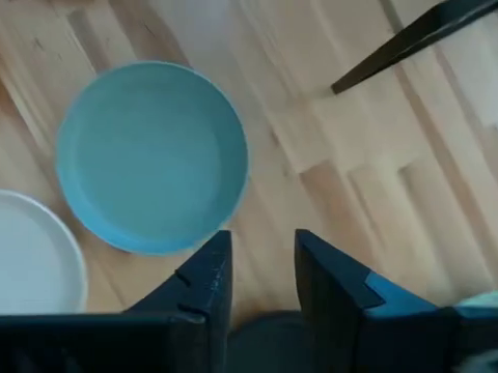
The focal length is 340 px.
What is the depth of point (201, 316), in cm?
5.7
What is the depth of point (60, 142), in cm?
32.8
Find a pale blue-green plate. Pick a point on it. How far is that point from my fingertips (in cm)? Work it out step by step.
Where the fingertips would meet: pixel (265, 243), depth ≈ 10.9 cm
Pale blue-green plate: pixel (151, 150), depth ≈ 34.2 cm
Forward = object depth - fingertip depth = 34.2 - 10.9 = 23.3 cm
Right of the fingertips ≈ -9.2 cm
Down from the fingertips ≈ -5.5 cm
Distance = √(forward² + right² + down²) = √(23.3² + (-9.2)² + (-5.5)²) = 25.6 cm
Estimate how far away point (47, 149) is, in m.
0.343
